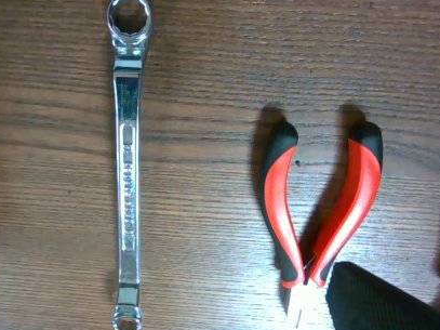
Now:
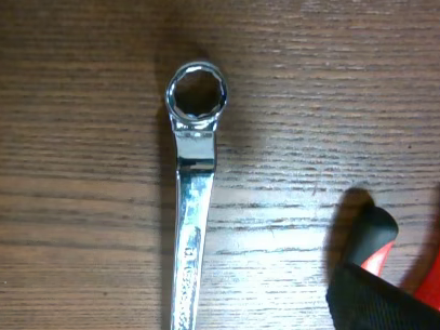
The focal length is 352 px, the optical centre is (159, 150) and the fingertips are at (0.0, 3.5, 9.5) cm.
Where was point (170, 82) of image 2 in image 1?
[108, 7]
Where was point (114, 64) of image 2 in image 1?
out of view
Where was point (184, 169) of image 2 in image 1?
[118, 74]
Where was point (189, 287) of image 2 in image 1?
[130, 186]
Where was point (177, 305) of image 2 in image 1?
[122, 202]
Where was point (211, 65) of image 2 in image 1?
out of view
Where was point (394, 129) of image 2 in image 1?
[296, 56]
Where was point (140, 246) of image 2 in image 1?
[95, 149]
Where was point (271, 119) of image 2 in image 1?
[194, 44]
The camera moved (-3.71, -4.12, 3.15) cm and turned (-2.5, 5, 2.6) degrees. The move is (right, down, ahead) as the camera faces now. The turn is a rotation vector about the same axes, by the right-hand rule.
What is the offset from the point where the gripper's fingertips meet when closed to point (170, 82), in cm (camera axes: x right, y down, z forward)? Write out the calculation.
In image 1: (108, 7)
Lens distortion: small
With the camera's turn undone = (108, 7) rotated by (2.5, -5, -2.6) degrees = (68, -11)
Disparity in x = 68 − 170 = -102 px
Pixels from centre = 68 − 159 = -91 px
Depth = (focal length × move right − pixels from centre × move ahead) ÷ disparity = (352 × (-3.71) − (-91) × 3.15) ÷ (-102) = (-1305.92 − (-286.65)) ÷ (-102) = -1019.27 ÷ (-102) = 10.0 cm
Right of the camera = (x − centre x) × depth ÷ focal length = (170 − 159) × 10.0 ÷ 352 = 0.3 cm
Down from the camera = (y − centre y) × depth ÷ focal length = (82 − 150) × 10.0 ÷ 352 = -1.9 cm
Offset = (right, down, depth) − fingertips = (0.3, -1.9, 10.0) − (0.0, 3.5, 9.5) = (0.3, -5.4, 0.5) cm
Would the fingertips close on that exact spot? no
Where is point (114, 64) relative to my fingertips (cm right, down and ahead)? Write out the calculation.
In image 1: out of view, so can't triangulate
Estimated depth ≈ 10.6 cm
Right of the camera = (x − centre x) × depth ÷ focal length = (114 − 159) × 10.6 ÷ 352 = -1.4 cm
Down from the camera = (y − centre y) × depth ÷ focal length = (64 − 150) × 10.6 ÷ 352 = -2.6 cm
Offset = (right, down, depth) − fingertips = (-1.4, -2.6, 10.6) − (0.0, 3.5, 9.5) = (-1.4, -6.1, 1.1) cm
Would the fingertips close on that exact spot? no
